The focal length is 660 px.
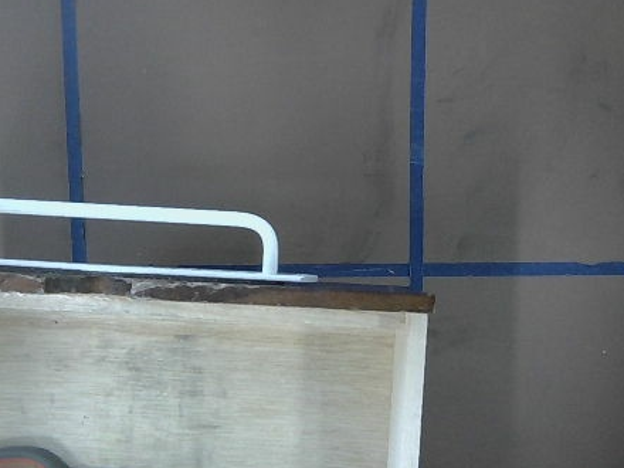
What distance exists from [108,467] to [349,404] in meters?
0.142

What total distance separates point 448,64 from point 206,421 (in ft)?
0.938

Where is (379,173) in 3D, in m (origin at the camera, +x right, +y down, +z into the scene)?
(0.048, -0.043, 0.466)

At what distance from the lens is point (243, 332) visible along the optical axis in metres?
0.366

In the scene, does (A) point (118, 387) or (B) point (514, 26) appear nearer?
(A) point (118, 387)

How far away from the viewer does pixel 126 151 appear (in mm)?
470

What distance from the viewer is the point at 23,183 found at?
474 millimetres

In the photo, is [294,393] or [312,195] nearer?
[294,393]

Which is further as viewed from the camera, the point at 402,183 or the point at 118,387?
the point at 402,183

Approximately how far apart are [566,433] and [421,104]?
26.5cm

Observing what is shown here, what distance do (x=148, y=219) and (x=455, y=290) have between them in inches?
9.38

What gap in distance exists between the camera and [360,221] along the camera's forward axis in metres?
0.470

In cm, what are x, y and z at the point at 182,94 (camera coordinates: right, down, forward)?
(-9.1, -9.8, 46.5)

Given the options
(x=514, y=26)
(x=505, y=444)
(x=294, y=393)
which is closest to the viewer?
(x=294, y=393)

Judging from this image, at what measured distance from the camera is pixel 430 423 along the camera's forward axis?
0.483 meters

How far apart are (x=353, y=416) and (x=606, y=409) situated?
0.745 ft

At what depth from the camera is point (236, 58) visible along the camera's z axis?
1.513 ft

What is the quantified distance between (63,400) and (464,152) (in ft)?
1.000

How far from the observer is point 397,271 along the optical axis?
1.551 feet

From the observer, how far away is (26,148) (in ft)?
1.547

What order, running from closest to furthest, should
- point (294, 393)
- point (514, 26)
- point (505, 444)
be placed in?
point (294, 393), point (514, 26), point (505, 444)

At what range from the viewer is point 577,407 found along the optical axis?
0.478 m

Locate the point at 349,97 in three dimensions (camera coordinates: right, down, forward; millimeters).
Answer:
(26, -96, 461)
